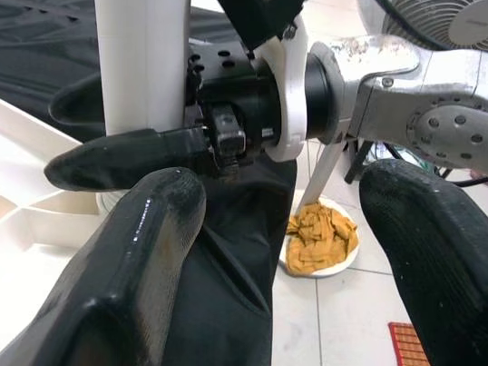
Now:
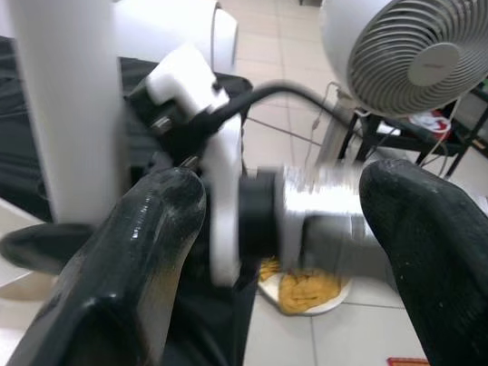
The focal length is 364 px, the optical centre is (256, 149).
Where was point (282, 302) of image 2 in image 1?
[289, 264]
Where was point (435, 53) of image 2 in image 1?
[482, 7]
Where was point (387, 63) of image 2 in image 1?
[426, 18]
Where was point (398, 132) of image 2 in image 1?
hidden
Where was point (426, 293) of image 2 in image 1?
on the gripper
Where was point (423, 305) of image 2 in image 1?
on the gripper
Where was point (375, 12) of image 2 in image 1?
out of view
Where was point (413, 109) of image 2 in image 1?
hidden
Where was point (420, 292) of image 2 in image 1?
on the gripper
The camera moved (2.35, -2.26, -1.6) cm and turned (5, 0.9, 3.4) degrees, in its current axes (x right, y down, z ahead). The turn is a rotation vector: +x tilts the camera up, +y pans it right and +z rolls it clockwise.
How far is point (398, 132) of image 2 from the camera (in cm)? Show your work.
In image 1: hidden, so can't triangulate
Estimated depth ≈ 110.3 cm
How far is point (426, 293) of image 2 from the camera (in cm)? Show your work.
In image 1: it moves with the camera, so can't triangulate
Estimated depth ≈ 7.1 cm
